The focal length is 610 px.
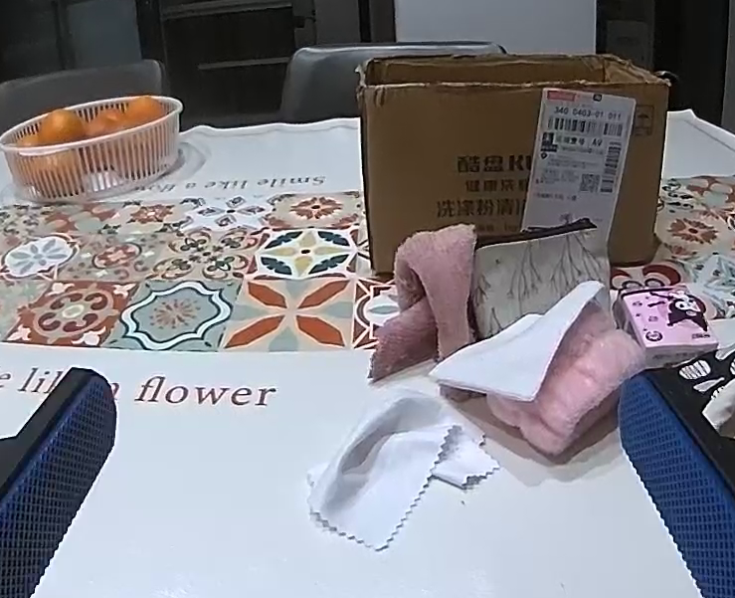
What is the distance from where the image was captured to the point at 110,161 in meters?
0.67

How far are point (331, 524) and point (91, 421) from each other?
204mm

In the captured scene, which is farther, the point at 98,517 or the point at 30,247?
the point at 30,247

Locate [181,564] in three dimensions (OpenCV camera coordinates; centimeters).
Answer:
(-8.6, 12.8, 26.1)

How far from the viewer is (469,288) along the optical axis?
369 millimetres

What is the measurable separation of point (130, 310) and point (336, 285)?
0.17 metres

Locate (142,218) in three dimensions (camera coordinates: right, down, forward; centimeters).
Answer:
(-24.1, -8.1, 62.1)

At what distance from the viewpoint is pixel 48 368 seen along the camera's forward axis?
39.1 centimetres

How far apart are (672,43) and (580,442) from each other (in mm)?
3621

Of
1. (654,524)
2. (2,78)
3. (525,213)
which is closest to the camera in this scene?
(654,524)

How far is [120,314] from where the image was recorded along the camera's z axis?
1.491ft

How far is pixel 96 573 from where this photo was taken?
25.2 centimetres

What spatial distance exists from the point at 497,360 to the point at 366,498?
96 mm

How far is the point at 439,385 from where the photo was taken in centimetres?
36.9

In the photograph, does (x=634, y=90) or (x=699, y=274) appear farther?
(x=699, y=274)

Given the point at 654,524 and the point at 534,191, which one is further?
the point at 534,191

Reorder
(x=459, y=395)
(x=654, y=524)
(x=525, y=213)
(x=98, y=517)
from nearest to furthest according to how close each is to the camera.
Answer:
1. (x=654, y=524)
2. (x=98, y=517)
3. (x=459, y=395)
4. (x=525, y=213)

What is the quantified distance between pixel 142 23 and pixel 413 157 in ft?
5.27

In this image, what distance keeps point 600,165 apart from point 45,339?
0.44 meters

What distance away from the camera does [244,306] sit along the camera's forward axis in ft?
1.50

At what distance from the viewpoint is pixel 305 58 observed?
0.93 metres

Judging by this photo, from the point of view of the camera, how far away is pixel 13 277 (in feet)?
1.67

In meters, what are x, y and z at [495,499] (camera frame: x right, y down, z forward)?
(0.063, 0.101, 0.290)
